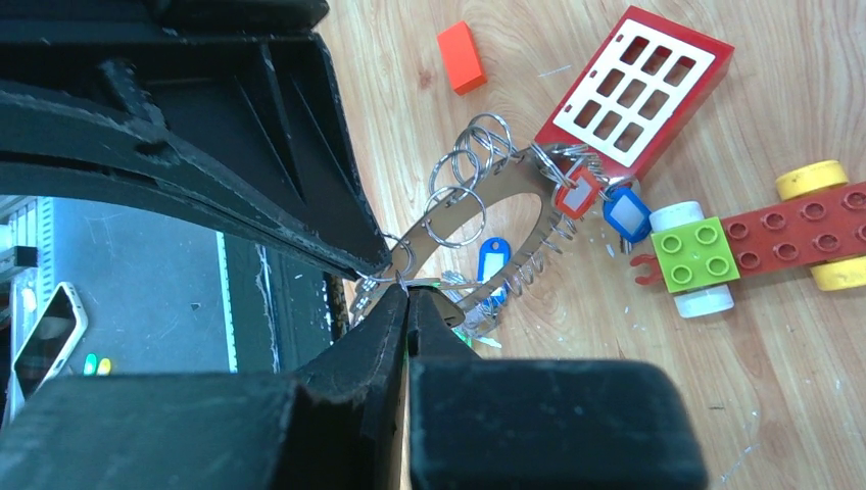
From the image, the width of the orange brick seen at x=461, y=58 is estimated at 1.1 in.
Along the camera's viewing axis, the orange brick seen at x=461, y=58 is 13.0 in out.
